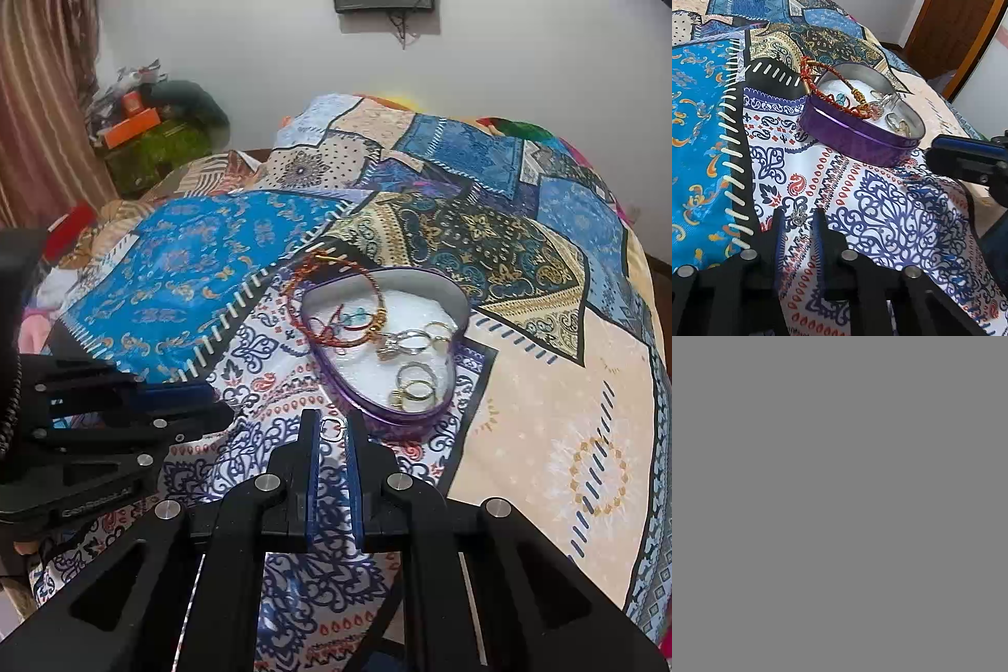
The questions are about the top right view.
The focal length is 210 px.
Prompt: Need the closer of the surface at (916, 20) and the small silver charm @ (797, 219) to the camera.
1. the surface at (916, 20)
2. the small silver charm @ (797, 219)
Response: 2. the small silver charm @ (797, 219)

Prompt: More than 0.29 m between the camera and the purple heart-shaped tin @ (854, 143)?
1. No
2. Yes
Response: 1. No

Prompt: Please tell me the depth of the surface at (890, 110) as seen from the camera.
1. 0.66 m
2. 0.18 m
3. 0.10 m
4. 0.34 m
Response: 2. 0.18 m

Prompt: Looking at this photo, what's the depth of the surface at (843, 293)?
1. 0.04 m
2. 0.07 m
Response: 2. 0.07 m

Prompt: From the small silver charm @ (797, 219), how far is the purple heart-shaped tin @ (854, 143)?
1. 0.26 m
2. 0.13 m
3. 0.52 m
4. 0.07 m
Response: 4. 0.07 m

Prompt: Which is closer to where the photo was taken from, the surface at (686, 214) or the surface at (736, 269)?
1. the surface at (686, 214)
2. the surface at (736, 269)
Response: 2. the surface at (736, 269)

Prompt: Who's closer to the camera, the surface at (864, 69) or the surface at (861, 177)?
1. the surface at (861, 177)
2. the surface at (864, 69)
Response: 1. the surface at (861, 177)

